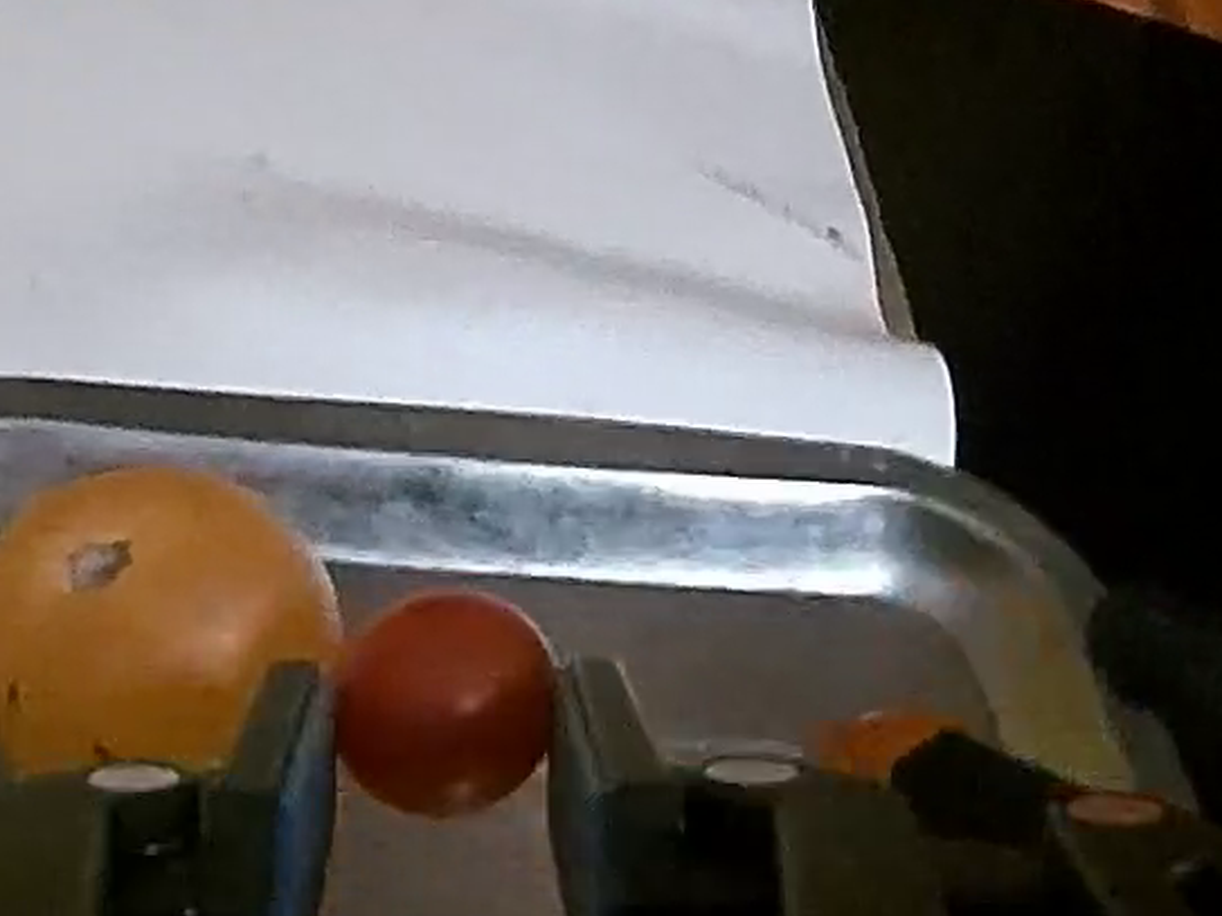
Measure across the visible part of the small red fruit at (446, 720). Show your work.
Physical size ≈ 2.2 cm
Edges: (446, 590), (446, 820)
Size in the image = 820 - 590 = 230 px
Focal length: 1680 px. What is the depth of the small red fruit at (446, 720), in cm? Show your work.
Depth = focal length · physical size / size in the image = 1680 · 2.2 / 230 = 16.1 cm
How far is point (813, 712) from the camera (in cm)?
23.9
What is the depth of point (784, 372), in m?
0.312
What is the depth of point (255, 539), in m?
0.199
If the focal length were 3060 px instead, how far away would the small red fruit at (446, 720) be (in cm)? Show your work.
Depth = focal length · physical size / size in the image = 3060 · 2.2 / 230 = 29.3 cm
